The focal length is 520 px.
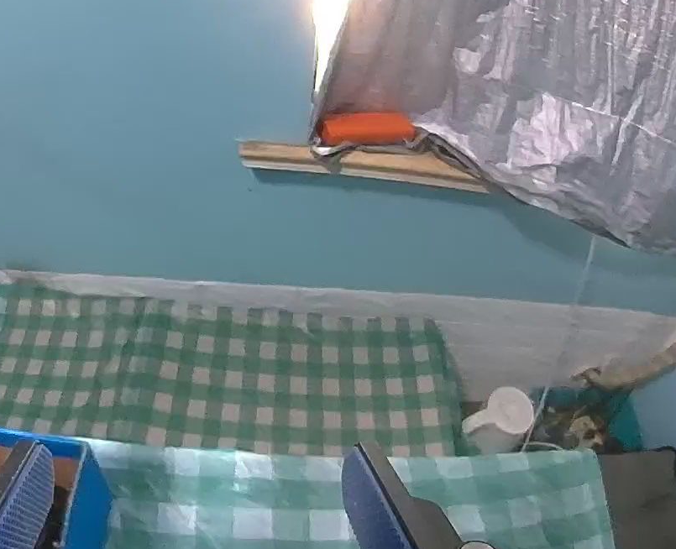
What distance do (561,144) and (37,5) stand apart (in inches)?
33.08

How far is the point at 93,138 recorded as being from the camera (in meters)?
0.769

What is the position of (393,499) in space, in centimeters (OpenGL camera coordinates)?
(1.3, -4.3, -9.5)

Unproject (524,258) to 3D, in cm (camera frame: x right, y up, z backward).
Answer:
(37.8, 3.8, -99.5)

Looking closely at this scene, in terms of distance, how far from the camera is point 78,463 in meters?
0.353

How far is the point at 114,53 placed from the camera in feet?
2.213

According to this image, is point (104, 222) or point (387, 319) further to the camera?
point (387, 319)

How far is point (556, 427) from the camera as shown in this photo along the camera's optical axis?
4.126 feet

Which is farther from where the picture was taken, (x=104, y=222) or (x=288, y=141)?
(x=104, y=222)

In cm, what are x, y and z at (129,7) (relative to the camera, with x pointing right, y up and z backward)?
(-27.0, 39.2, -62.8)

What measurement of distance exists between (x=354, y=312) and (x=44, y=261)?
2.158 feet

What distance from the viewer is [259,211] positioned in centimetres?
89.9

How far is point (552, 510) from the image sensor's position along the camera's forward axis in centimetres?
47.0

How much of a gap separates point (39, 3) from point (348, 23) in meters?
0.456

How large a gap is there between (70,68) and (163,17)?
0.172 m

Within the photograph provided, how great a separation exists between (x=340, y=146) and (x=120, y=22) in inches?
14.91

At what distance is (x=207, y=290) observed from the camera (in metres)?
1.015

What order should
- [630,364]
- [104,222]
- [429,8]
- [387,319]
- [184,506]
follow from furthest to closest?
[630,364] → [387,319] → [104,222] → [429,8] → [184,506]

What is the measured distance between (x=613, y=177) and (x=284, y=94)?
574 mm

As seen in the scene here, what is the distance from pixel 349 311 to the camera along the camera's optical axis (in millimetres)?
1069

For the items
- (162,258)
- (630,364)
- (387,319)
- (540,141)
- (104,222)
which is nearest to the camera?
(540,141)

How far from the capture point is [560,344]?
119.3 cm

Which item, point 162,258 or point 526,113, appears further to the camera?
point 162,258
